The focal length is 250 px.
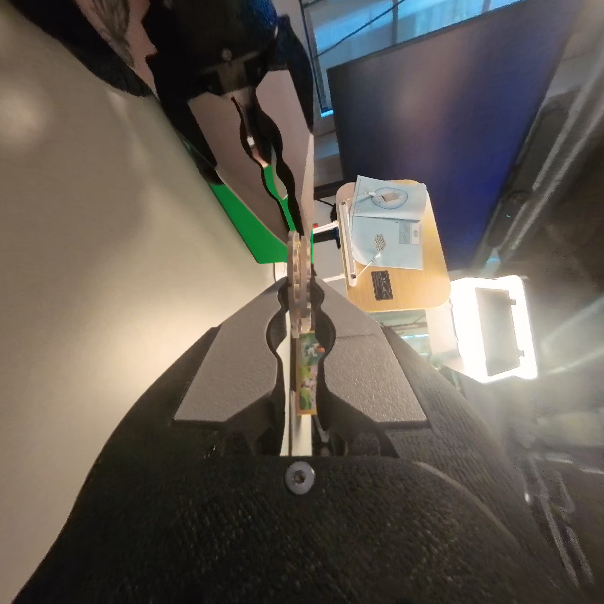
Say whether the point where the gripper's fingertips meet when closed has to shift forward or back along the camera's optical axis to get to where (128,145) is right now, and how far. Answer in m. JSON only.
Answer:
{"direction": "forward", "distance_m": 0.076}

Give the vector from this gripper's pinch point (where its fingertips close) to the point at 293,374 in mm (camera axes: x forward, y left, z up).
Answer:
(436, 18, -183)

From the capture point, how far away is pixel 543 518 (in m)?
3.590

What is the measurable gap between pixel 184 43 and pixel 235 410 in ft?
0.639

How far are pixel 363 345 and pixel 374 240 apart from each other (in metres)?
0.559

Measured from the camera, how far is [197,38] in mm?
142

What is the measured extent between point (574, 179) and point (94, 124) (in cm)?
359.2

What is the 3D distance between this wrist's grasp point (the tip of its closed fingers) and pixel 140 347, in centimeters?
15.7

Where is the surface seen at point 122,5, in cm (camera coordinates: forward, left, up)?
(16.5, 11.7, 19.3)

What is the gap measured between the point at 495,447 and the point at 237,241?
405mm

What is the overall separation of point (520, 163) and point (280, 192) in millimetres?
1848

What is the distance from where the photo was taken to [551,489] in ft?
11.319

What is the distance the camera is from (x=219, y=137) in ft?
0.480

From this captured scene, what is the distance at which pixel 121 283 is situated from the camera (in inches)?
8.06

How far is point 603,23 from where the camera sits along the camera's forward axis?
193.9 centimetres

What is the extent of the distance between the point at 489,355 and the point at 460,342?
26.7 centimetres

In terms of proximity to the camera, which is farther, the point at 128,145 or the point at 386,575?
the point at 128,145

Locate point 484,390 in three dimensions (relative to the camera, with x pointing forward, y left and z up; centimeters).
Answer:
(437.7, -314.9, -153.0)

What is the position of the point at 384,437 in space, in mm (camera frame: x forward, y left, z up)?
(62, -20, -33)

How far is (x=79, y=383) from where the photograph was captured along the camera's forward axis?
0.165 meters

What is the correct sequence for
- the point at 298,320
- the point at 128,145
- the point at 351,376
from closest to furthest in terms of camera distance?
the point at 351,376
the point at 298,320
the point at 128,145

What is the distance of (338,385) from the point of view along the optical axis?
73 millimetres

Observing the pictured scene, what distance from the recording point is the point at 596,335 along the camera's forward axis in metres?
2.173

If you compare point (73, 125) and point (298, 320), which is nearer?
point (298, 320)

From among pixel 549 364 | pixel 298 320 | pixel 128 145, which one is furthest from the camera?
pixel 549 364

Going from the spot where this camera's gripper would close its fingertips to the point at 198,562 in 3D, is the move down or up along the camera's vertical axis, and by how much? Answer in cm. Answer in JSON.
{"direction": "down", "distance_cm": 5.5}
